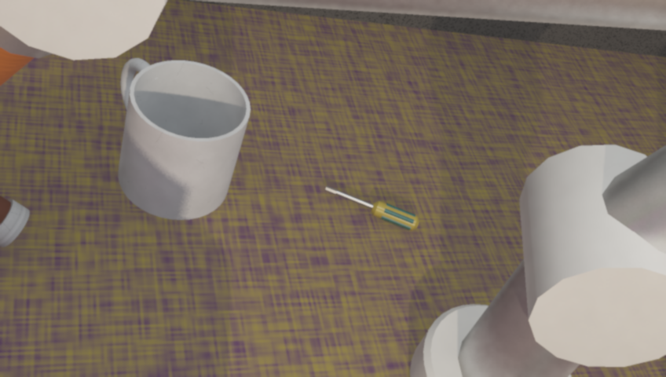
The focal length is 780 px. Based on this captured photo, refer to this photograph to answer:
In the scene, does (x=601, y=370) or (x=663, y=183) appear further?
(x=601, y=370)

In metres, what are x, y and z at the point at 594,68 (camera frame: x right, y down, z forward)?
(0.322, -0.148, 0.963)

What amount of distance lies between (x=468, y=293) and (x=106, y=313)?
0.290 meters

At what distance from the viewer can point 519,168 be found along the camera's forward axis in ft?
2.565

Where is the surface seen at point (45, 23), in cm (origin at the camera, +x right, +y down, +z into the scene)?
(-12.4, -7.1, 33.6)

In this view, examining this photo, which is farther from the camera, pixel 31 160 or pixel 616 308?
pixel 31 160

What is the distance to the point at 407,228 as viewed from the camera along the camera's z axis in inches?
26.46

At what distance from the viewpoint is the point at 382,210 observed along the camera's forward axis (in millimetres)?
666

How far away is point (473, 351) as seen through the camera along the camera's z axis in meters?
0.532

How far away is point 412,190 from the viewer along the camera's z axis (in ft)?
2.340

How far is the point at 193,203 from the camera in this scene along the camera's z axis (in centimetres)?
60.1

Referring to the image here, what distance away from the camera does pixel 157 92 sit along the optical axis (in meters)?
0.616

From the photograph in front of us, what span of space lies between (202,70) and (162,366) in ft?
0.755

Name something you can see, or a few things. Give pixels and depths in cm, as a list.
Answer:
- mug [171, 159]: 56.3 cm
- screwdriver [384, 211]: 66.6 cm

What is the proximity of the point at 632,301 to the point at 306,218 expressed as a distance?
0.298 metres

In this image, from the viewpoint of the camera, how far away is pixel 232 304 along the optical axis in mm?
571

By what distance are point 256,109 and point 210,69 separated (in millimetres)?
121

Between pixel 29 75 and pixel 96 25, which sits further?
pixel 29 75
